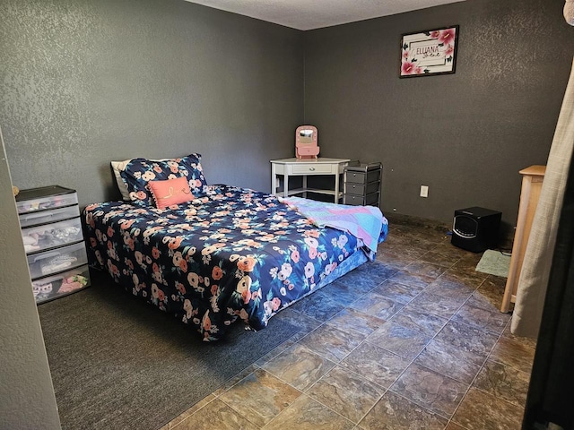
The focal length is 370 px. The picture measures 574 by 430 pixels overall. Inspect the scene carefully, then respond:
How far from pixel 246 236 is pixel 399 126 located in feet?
9.02

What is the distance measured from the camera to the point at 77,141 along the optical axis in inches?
117

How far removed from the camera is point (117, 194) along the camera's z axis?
3307 mm

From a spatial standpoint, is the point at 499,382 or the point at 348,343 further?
the point at 348,343

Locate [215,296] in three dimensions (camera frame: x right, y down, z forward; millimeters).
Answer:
(-380, 437, 1950)

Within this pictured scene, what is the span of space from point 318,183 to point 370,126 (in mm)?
1058

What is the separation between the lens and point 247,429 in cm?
149

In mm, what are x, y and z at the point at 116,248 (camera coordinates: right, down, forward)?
(-1238, 244, 2652)

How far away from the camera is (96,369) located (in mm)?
1858

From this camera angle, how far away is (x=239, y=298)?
181 cm

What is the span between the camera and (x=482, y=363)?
1.89m

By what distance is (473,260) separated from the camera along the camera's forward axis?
3283mm

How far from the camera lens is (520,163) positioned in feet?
11.6

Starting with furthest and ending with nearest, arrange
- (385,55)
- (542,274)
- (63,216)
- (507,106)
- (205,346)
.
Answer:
(385,55), (507,106), (63,216), (205,346), (542,274)

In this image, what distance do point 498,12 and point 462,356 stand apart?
320 centimetres

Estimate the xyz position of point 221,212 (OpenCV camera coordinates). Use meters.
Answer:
(-0.52, -0.02, 2.91)

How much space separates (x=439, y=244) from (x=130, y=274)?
288cm

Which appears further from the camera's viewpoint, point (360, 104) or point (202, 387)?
point (360, 104)

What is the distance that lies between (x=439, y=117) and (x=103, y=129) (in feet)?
10.9

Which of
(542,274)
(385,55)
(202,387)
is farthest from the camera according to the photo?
(385,55)

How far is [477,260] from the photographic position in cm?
328

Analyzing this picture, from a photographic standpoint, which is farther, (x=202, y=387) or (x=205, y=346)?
(x=205, y=346)

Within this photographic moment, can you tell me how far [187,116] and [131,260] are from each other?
1769 mm
